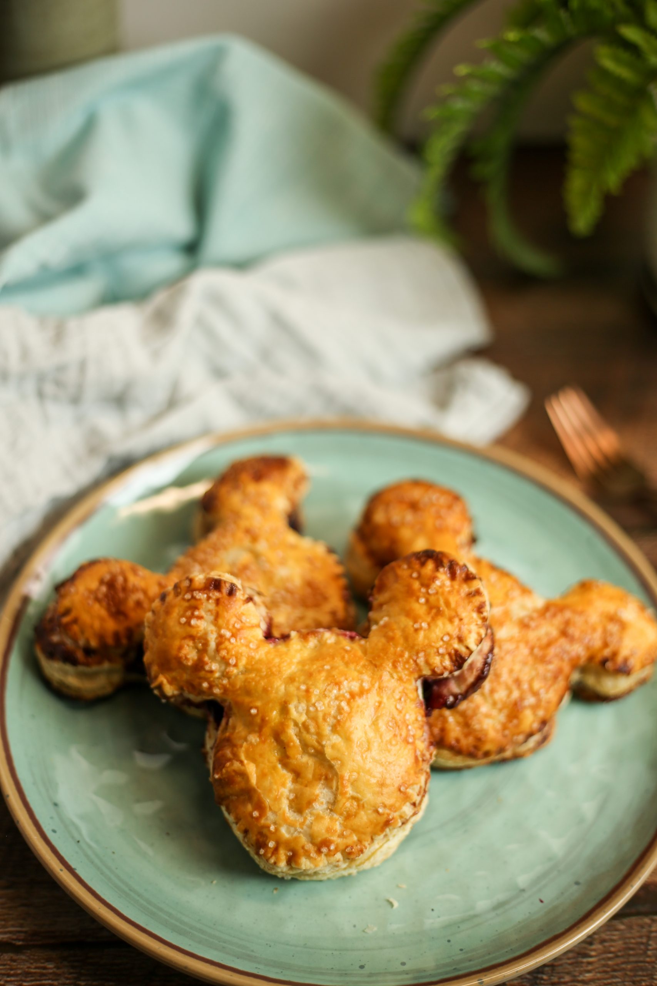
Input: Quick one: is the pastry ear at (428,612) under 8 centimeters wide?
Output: yes
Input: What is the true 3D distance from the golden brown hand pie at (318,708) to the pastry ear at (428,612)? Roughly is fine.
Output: 5 centimeters
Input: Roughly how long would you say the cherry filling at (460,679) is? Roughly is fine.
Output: 3 centimeters
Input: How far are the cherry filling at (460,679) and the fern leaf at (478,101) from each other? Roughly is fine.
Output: 31 centimeters
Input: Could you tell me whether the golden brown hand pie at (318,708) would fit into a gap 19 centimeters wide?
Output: yes
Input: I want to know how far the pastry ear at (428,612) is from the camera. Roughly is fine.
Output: 43 centimeters
